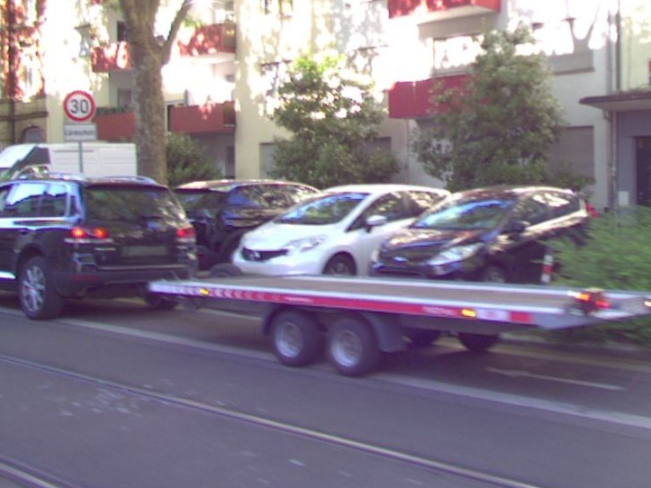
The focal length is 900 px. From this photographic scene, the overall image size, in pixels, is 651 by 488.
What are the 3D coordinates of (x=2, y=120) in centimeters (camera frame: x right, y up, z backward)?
(-1556, 591, -4472)

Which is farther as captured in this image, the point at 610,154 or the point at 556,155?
the point at 556,155

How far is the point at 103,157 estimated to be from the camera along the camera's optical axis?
22.4 meters

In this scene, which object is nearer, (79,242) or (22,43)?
(79,242)

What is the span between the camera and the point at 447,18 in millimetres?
24255

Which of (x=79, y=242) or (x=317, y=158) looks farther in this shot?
(x=317, y=158)

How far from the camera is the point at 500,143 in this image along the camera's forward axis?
2045 centimetres

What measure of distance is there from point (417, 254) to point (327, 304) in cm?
314

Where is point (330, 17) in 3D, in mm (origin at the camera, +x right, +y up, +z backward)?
(174, 7186, -28965)

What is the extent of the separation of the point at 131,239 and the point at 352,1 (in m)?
20.1

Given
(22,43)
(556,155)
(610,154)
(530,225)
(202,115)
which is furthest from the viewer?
(22,43)

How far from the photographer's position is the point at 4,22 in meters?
44.4

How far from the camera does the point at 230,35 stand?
106 ft

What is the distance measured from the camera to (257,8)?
31473 millimetres

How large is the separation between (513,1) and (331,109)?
19.4ft

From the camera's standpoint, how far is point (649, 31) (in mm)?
21113

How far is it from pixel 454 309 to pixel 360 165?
808 inches

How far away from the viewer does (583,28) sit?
73.9ft

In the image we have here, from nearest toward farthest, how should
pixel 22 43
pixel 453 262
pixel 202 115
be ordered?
1. pixel 453 262
2. pixel 202 115
3. pixel 22 43

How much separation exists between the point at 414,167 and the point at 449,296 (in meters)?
18.9

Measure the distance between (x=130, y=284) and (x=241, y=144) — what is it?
22038 millimetres

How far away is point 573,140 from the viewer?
2291 centimetres

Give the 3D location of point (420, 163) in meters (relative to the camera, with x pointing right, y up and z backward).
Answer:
(2.39, 1.94, -21.93)
